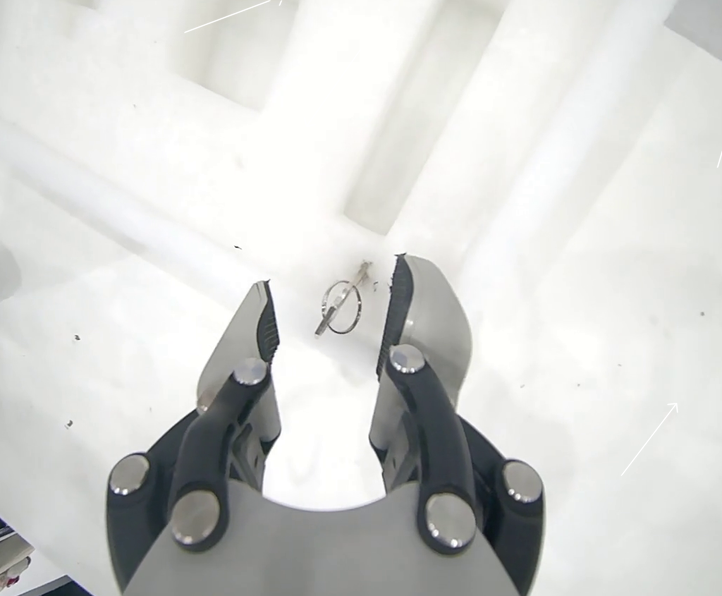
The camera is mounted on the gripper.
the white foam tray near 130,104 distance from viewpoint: 14.5 centimetres
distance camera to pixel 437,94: 12.7 centimetres
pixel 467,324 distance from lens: 10.5 centimetres
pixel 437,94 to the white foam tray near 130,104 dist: 14.1 centimetres
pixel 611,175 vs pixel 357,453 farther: pixel 357,453
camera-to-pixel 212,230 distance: 15.7 centimetres
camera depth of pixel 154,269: 20.2 centimetres
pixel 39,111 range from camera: 15.1 centimetres
